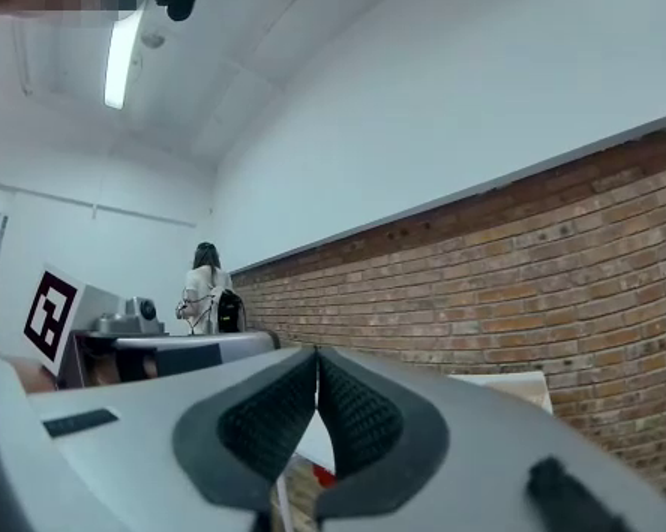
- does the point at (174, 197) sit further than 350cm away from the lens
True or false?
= False
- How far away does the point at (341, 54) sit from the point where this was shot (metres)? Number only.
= 1.29
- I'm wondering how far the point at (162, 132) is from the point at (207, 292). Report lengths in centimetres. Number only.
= 235
